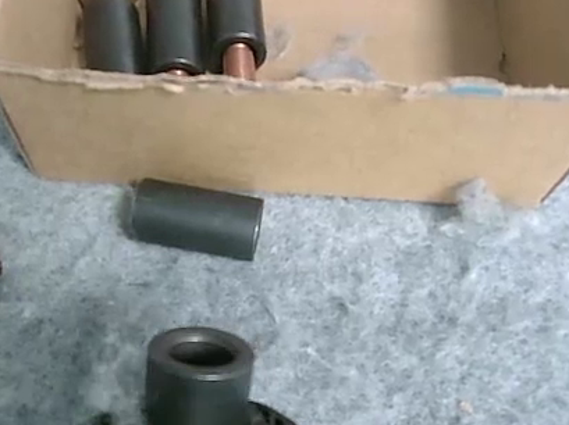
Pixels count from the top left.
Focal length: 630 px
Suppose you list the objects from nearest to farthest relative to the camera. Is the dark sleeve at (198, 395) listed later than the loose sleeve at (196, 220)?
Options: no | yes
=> no
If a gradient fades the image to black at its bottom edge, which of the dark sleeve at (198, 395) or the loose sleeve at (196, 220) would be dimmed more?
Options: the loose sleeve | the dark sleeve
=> the dark sleeve
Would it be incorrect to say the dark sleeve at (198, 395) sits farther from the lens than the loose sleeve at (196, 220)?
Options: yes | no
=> yes
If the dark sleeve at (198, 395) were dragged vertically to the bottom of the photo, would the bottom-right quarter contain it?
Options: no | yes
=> no
